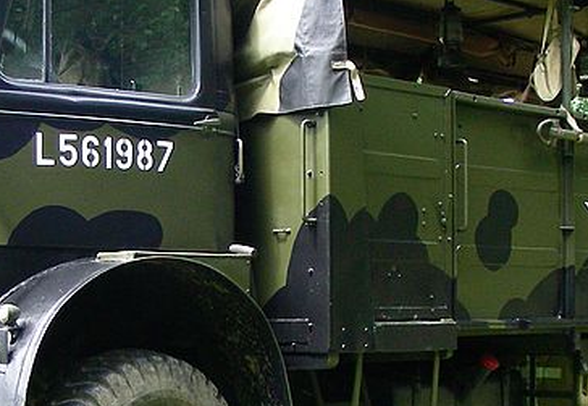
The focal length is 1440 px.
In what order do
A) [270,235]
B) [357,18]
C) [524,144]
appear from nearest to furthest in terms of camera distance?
[270,235], [524,144], [357,18]

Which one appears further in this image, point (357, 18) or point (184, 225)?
point (357, 18)

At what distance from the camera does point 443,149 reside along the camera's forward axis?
21.9ft

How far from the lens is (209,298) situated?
5.72 metres

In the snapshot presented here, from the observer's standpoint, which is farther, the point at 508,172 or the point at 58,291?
the point at 508,172

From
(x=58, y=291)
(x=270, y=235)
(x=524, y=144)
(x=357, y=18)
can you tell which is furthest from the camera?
(x=357, y=18)

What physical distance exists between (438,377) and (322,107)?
68.1 inches

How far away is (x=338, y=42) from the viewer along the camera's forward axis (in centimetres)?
592

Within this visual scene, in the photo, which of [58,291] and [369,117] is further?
[369,117]

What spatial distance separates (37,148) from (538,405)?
3.54 meters

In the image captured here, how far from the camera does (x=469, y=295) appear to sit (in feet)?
22.4

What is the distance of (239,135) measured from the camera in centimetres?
624

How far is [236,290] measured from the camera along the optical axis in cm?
558

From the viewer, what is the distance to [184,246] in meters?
5.89

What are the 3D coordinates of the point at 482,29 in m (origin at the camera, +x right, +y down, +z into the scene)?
(1.22, -1.12, 9.39)

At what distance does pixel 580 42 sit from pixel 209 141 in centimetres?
431

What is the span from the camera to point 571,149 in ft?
24.7

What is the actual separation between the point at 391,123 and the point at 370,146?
0.19 meters

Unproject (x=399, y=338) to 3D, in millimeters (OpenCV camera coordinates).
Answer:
(468, 600, 6327)

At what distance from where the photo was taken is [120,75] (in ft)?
19.1

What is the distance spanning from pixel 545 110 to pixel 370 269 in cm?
169

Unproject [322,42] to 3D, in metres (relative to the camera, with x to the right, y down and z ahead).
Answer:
(0.12, -0.65, 5.94)

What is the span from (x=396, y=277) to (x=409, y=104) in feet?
2.59
